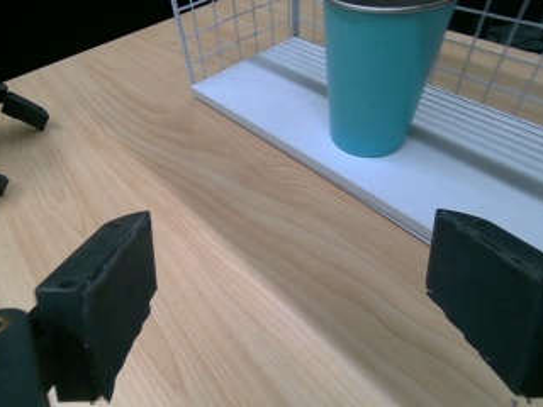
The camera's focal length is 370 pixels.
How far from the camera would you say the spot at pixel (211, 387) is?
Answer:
19.9 cm.
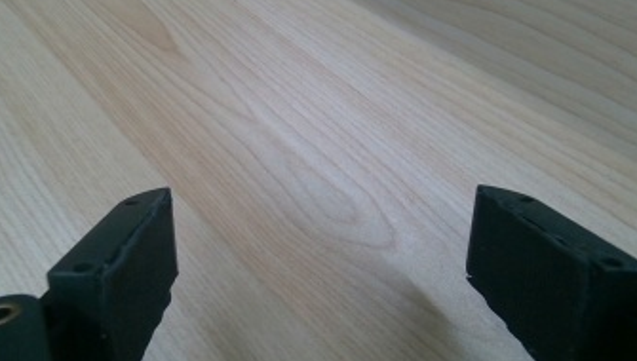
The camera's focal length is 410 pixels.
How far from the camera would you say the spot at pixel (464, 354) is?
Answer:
11.8 cm.
